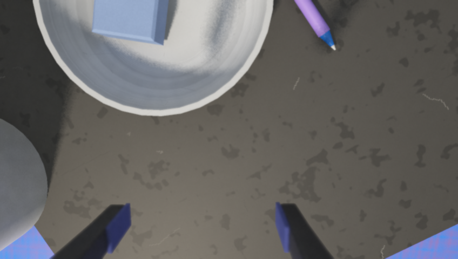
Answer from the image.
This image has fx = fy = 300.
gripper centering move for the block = 0.04 metres left / 0.08 metres up.
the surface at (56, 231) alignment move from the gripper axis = 0.11 metres left / 0.05 metres down.
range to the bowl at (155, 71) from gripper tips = 0.10 metres.
